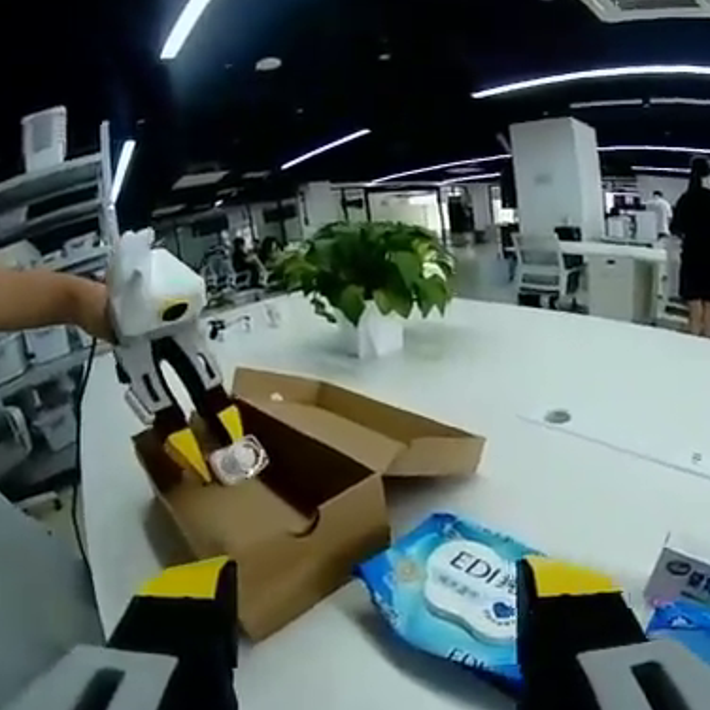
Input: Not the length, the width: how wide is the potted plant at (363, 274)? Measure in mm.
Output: 279 mm
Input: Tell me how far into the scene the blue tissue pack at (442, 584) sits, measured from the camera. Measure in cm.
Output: 25.2 cm
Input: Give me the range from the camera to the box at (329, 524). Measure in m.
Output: 0.283 m
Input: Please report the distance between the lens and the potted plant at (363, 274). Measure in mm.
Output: 747 mm
